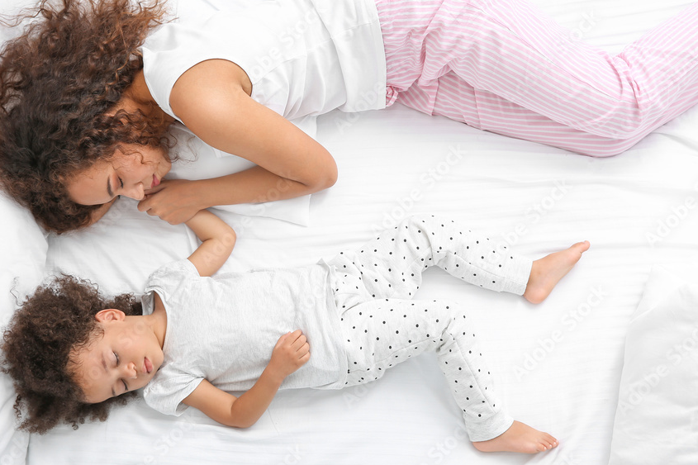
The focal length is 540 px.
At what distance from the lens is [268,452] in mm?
1220

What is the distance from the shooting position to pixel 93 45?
3.82ft

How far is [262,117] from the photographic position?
114 cm

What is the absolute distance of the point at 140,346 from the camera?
46.5 inches

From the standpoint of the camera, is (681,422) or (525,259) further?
(525,259)

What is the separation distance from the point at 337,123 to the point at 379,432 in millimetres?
771

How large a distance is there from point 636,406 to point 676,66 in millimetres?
748

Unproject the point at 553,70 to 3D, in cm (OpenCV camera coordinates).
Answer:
(45, -36, 122)

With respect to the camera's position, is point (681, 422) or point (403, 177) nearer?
point (681, 422)

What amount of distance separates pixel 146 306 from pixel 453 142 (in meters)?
0.86

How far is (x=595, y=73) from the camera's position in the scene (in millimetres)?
1238

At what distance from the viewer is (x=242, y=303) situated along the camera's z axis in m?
1.25

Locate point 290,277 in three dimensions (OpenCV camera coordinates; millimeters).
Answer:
(-139, 105, 1280)

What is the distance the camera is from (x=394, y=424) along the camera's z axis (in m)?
1.24

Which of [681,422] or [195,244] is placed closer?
[681,422]

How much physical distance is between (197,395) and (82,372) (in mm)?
248

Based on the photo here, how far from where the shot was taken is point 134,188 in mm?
1178

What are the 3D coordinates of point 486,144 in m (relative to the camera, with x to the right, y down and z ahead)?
(0.35, -0.23, 1.40)

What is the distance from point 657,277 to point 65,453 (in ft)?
4.53

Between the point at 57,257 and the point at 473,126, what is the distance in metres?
1.11

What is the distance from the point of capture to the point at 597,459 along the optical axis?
119 cm
